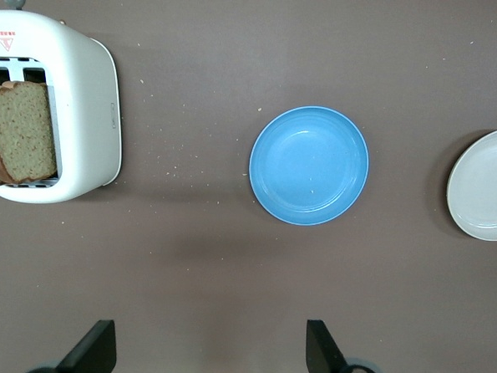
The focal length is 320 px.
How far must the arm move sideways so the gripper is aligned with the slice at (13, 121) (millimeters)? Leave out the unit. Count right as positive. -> -220
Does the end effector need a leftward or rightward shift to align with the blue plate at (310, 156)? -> right
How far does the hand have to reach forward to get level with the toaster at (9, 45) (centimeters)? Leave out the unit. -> 21.5
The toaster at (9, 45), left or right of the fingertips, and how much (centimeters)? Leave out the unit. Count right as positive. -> -24.0
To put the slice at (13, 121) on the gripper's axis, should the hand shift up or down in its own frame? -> up
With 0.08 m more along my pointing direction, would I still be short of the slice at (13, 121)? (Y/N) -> Y.
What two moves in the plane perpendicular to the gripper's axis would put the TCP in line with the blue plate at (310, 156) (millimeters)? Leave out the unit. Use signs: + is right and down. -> (141, -108)
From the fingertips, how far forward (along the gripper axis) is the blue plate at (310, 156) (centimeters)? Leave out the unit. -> 39.6
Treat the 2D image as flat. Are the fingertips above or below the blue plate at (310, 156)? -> Below.
